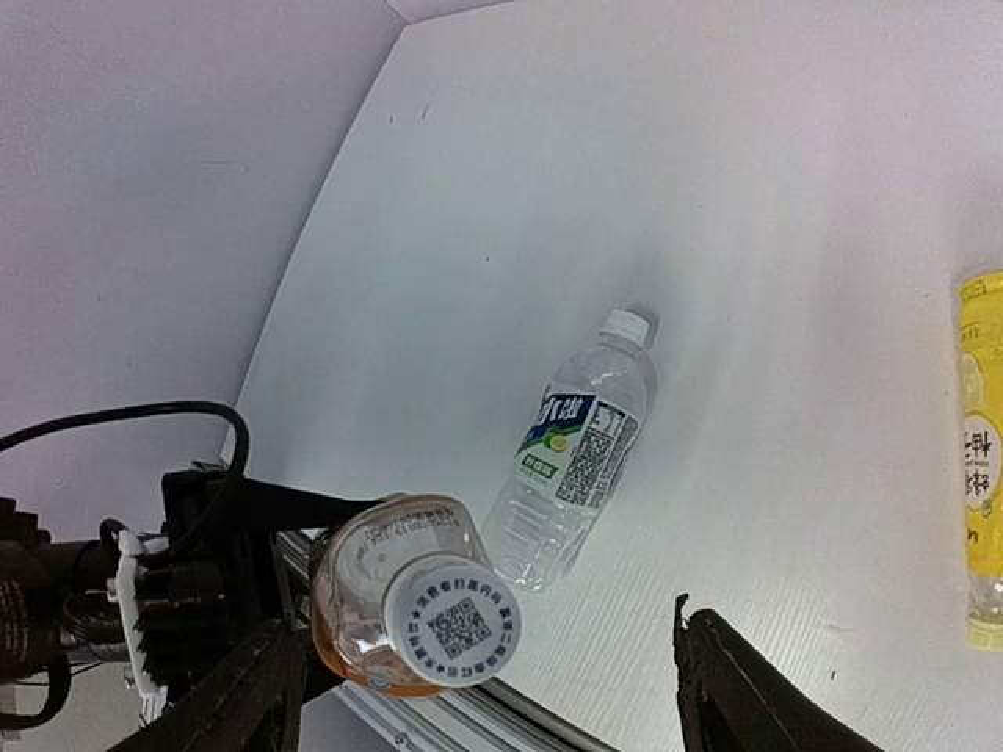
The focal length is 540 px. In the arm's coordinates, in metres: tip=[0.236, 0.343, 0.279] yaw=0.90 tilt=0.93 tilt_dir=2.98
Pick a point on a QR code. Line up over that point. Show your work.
QR code: at (458, 627)
Going straight down, the gripper lands at: (723, 563)
Gap right in the picture ≈ -0.018 m
Gap up in the picture ≈ 0.002 m
Picture right, in the arm's axes = (cos(yaw), sin(yaw)) = (cos(0.90), sin(0.90)) = (0.622, 0.783)
Picture up, in the arm's axes = (-sin(yaw), cos(yaw)) = (-0.783, 0.622)
Move = gap right · picture right + gap up · picture up = -0.018 · (0.622, 0.783) + 0.002 · (-0.783, 0.622) = (-0.013, -0.013) m
New position = tip + move = (0.236, 0.343) + (-0.013, -0.013) = (0.223, 0.330) m
Distance to move = √((-0.013)² + (-0.013)²) = 0.018 m
Lined up already (within 0.02 m)? 0.018 < 0.02, so yes
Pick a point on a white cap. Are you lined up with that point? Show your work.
White cap: at (624, 325)
Going straight down, the gripper lands at: (723, 563)
Gap right in the picture ≈ -0.043 m
Gap up in the picture ≈ 0.164 m
Picture right, in the arm's axes = (cos(yaw), sin(yaw)) = (cos(0.90), sin(0.90)) = (0.622, 0.783)
Picture up, in the arm's axes = (-sin(yaw), cos(yaw)) = (-0.783, 0.622)
Move = gap right · picture right + gap up · picture up = -0.043 · (0.622, 0.783) + 0.164 · (-0.783, 0.622) = (-0.155, 0.068) m
New position = tip + move = (0.236, 0.343) + (-0.155, 0.068) = (0.081, 0.411) m
Distance to move = √((-0.155)² + 0.068²) = 0.169 m
Lined up (within 0.02 m)? 0.169 ≥ 0.02, so no
